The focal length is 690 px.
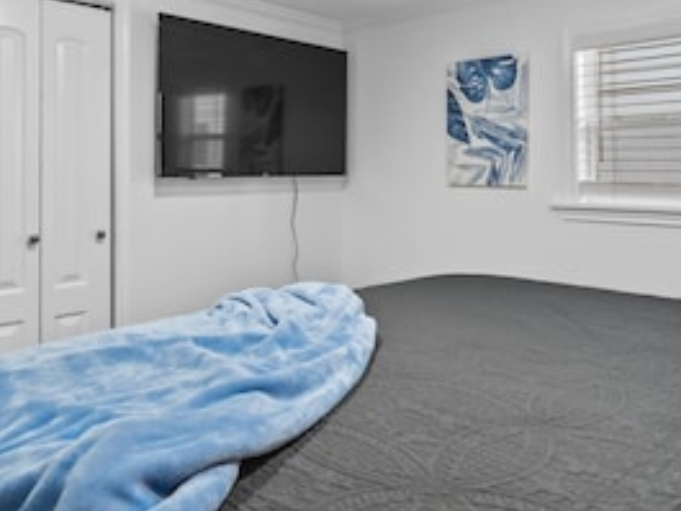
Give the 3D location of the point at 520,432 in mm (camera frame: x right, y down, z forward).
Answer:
(330, 323, 1333)

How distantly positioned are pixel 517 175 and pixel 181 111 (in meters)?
1.80

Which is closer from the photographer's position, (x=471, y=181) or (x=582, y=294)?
(x=582, y=294)

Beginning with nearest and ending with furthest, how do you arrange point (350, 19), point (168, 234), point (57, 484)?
point (57, 484), point (168, 234), point (350, 19)

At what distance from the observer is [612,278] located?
3.41m

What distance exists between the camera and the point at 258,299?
205cm

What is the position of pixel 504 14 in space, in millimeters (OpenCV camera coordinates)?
(880, -1313, 3658)

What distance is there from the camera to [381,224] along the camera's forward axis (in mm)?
4358

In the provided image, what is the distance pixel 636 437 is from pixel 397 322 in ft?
3.43

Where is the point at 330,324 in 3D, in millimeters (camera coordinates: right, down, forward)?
(-33, 180, 1873)

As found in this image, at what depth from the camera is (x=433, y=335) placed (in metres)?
2.11

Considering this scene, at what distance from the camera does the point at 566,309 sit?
258 cm

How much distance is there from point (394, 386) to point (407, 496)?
54cm

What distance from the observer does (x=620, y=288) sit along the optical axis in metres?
3.39

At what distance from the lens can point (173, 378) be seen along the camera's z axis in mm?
1452

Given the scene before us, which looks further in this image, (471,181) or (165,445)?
(471,181)

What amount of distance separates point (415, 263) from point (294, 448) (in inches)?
120

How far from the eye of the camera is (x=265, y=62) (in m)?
3.85

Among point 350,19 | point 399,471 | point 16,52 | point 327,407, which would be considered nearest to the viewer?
point 399,471

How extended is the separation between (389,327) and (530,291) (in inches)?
40.6

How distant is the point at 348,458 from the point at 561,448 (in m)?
0.38

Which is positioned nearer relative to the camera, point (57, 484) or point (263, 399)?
point (57, 484)

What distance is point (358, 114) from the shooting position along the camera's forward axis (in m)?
4.41
